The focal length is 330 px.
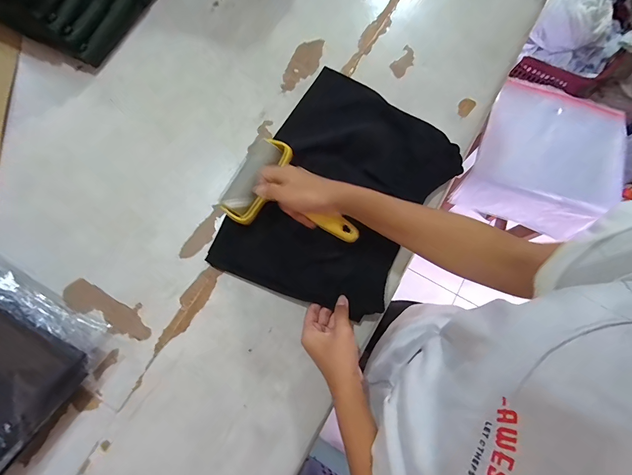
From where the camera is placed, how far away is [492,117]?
2.487ft

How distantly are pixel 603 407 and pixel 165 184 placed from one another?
50.2cm

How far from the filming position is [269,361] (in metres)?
0.41

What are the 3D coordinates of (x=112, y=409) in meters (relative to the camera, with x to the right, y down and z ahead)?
(-0.248, 0.210, 0.398)

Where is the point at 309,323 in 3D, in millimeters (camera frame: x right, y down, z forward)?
(-8, 105, 401)

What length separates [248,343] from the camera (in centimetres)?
42.1

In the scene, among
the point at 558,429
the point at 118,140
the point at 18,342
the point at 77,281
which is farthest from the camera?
the point at 118,140

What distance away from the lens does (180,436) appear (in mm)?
397

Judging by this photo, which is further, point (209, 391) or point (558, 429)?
point (209, 391)

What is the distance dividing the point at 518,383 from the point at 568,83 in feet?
4.74

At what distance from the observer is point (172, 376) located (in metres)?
0.41

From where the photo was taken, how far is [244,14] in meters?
0.56

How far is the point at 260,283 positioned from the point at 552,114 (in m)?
0.79

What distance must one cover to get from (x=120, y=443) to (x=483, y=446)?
408 mm

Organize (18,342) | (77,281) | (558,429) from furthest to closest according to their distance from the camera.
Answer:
(77,281) > (18,342) > (558,429)

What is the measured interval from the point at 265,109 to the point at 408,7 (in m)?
0.30

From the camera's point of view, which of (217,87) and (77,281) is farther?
(217,87)

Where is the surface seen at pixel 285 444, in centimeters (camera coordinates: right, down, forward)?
(-3.6, 24.5, 38.6)

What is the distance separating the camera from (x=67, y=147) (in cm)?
48.4

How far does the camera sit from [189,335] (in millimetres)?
423

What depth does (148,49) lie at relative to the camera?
0.53m

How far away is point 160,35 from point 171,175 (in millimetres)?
245
